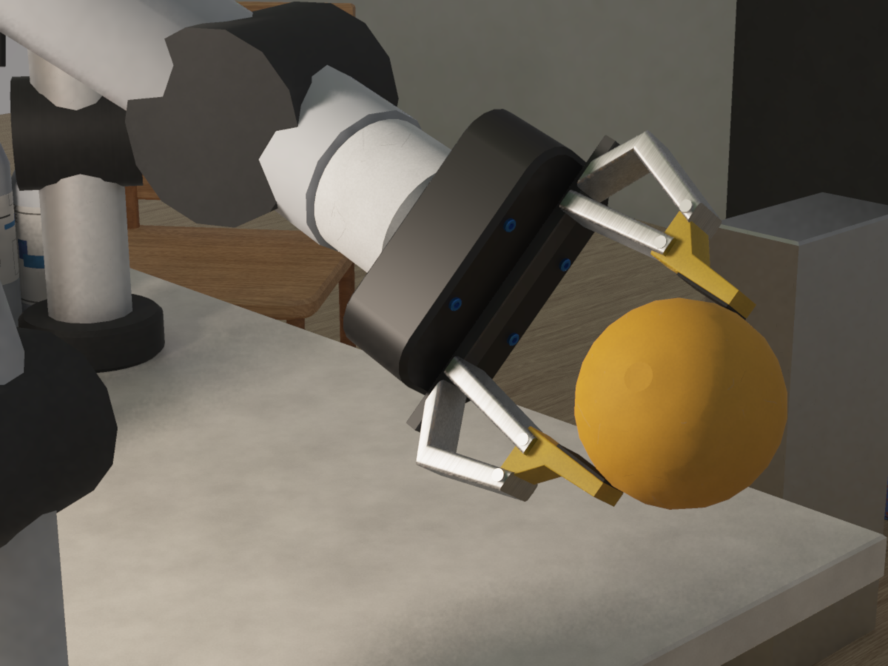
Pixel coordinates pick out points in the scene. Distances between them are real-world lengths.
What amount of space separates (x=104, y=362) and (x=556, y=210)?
78.5 centimetres

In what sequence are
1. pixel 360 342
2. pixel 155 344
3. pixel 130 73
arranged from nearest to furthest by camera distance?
pixel 360 342
pixel 130 73
pixel 155 344

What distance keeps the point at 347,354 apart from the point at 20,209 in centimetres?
30.8

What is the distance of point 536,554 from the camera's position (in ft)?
3.381

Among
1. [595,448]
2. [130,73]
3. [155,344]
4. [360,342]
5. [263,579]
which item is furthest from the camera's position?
[155,344]

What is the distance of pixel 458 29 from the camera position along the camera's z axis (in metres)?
5.390

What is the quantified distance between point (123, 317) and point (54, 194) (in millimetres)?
113

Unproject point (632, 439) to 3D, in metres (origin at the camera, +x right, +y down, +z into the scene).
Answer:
(0.060, 0.034, 0.543)

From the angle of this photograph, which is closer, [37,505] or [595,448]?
[595,448]

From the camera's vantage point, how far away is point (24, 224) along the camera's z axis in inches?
56.85

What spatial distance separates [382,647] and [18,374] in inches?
11.90

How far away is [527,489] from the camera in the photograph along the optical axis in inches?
23.74

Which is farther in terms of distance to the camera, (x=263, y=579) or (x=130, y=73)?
(x=263, y=579)

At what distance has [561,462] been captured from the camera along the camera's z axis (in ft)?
1.914

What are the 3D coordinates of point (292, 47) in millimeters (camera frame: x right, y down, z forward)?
(-60, -113, 680)

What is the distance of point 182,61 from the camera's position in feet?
2.221

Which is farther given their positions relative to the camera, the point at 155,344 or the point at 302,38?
the point at 155,344

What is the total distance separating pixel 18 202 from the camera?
1.441 metres

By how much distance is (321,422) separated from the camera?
1242 mm

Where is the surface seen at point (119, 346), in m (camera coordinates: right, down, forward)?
(-0.254, 0.011, 1.342)

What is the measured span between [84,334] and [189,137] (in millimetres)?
674

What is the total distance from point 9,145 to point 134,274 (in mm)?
4474

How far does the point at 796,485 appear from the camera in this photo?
7.550 feet
